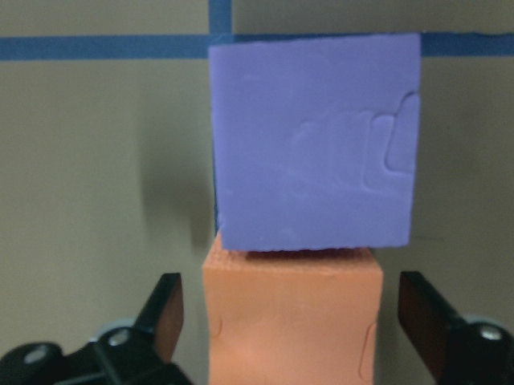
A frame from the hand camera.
When the purple block at pixel (x=317, y=144) and the orange block at pixel (x=293, y=321) are compared by distance to the fingertips, the closer is the orange block.
